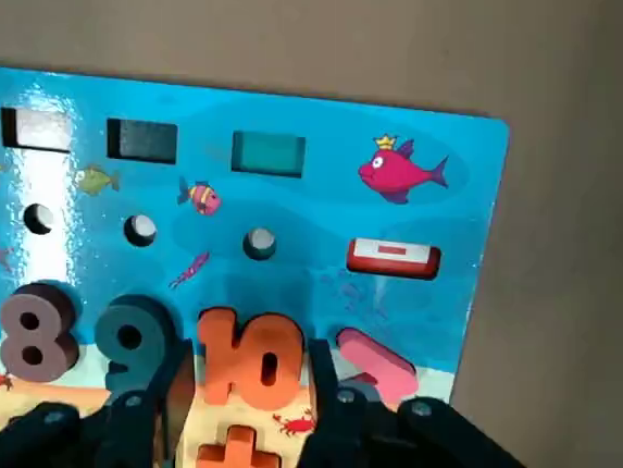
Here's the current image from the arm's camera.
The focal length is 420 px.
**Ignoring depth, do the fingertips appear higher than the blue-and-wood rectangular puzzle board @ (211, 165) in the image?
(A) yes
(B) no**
(B)

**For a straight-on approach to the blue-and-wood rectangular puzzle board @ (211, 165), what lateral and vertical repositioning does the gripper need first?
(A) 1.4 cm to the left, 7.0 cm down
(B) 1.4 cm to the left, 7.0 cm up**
(B)

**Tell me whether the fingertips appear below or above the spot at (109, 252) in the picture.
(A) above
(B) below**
(B)

